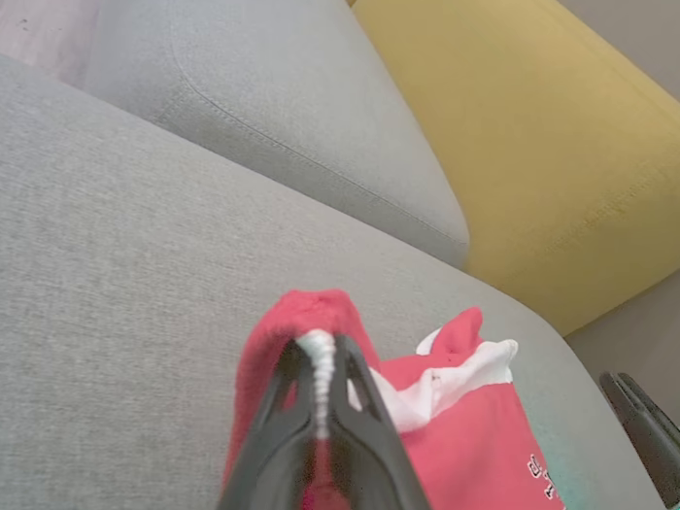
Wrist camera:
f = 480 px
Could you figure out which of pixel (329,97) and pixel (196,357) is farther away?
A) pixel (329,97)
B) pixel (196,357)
A
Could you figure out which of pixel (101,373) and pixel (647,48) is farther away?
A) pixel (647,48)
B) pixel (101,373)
A
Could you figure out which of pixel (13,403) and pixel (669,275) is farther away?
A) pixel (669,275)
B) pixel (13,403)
A
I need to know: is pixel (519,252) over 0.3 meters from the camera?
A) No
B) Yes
B
